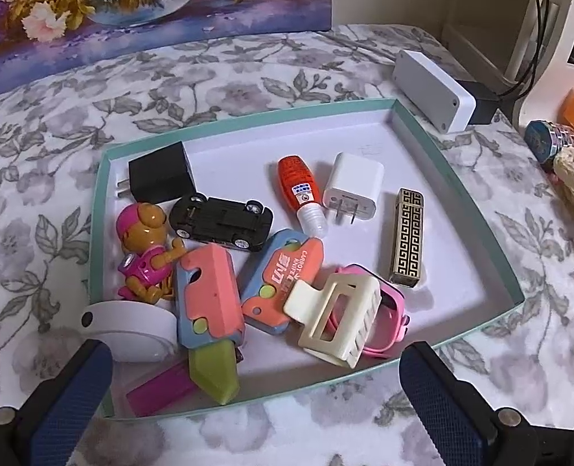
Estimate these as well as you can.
(1) What depth would a depth sensor at the camera report for the orange glue bottle at (298, 188) (cm)? Roughly is fine. Number only.
Solution: 26
(2) What's the z-distance of the pink-and-green toy knife at (210, 317) from the camera (cm)? Roughly is fine. Number only.
Solution: 19
(3) How much extra distance from the camera does the teal-rimmed white tray at (474, 231) have compared with point (207, 397) (cm)? Roughly is fine. Number only.
Solution: 6
(4) How far is point (448, 67) from me, looking through this camera (cm)? Roughly is fine. Number only.
Solution: 43
(5) the depth at the cream hair clip at (334, 317) (cm)? Roughly is fine. Number only.
Solution: 20
(6) Estimate the distance that separates the black charger at (160, 179) and the black toy car at (224, 219). Measure in cm. Roughly is fine. Number only.
Solution: 7
(7) Estimate depth: the black toy car at (224, 219). Measure in cm. Roughly is fine. Number only.
Solution: 24
